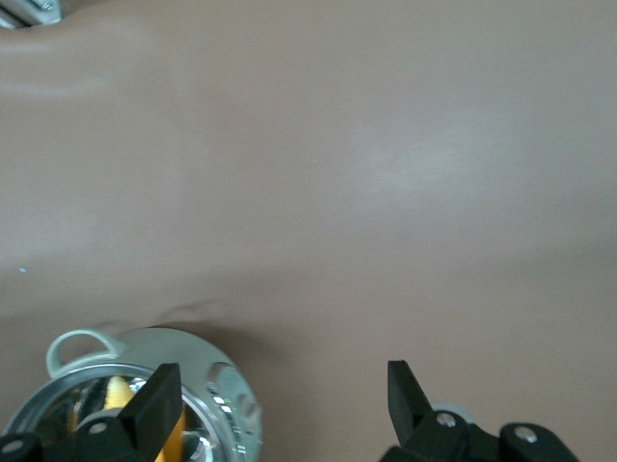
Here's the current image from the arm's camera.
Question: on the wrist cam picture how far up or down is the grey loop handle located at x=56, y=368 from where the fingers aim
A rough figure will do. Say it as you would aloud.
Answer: down ten centimetres

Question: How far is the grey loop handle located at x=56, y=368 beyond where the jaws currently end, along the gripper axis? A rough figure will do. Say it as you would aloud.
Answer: twenty-one centimetres

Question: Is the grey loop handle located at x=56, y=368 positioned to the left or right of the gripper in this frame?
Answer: left

